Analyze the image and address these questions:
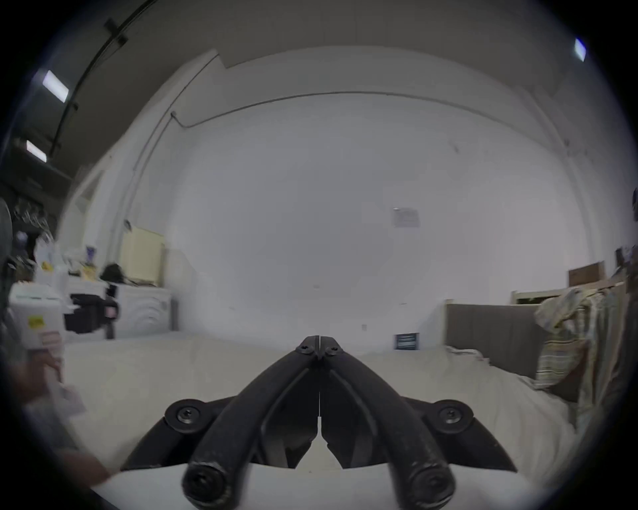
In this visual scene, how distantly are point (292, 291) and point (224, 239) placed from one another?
763mm

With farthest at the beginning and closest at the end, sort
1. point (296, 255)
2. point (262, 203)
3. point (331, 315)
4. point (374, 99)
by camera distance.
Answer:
point (374, 99) > point (262, 203) > point (296, 255) > point (331, 315)

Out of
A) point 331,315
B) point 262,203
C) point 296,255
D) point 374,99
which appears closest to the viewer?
point 331,315

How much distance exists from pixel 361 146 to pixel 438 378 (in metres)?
1.816

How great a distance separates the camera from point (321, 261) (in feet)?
4.432

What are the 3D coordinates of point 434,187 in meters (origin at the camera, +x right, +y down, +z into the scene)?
(0.996, -0.585, 1.368)

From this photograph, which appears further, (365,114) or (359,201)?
(365,114)

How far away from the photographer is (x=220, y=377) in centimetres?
64.4

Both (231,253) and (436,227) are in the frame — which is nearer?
(436,227)

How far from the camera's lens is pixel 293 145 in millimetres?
1647

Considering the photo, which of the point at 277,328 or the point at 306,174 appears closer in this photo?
the point at 277,328

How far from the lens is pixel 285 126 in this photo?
173.7 centimetres

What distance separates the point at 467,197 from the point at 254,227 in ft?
6.249

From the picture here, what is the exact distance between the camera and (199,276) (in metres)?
1.457

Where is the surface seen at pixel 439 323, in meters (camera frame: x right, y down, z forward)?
(0.874, 0.498, 1.130)

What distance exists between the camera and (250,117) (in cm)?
188.7

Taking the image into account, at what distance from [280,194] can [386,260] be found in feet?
3.286

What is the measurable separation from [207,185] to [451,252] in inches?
92.90

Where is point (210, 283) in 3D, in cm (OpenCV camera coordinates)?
(-91.9, 24.3, 142.7)

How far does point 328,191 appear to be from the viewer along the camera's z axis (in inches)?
58.01

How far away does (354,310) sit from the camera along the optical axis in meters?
1.242

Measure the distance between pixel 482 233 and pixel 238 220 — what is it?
213.0cm

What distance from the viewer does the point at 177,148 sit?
1.962m
